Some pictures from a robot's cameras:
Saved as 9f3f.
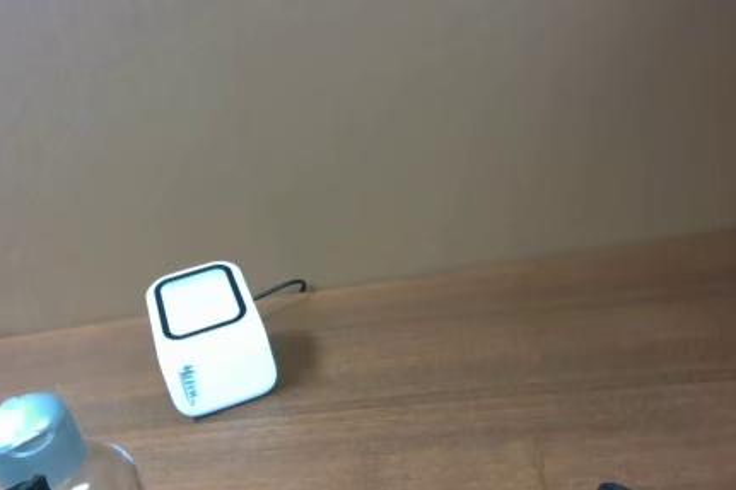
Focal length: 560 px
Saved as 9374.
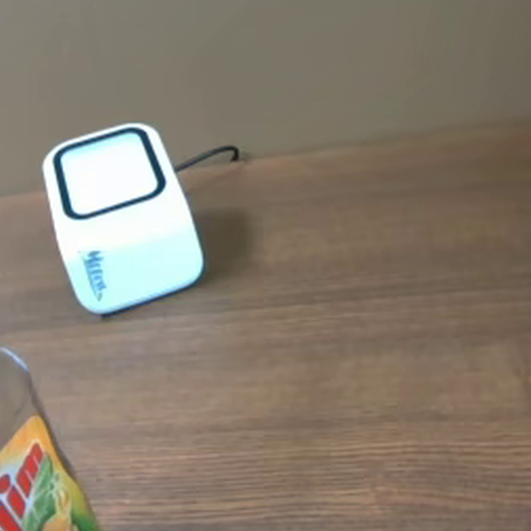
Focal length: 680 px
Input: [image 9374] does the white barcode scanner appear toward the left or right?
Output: left
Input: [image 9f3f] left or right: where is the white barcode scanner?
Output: left
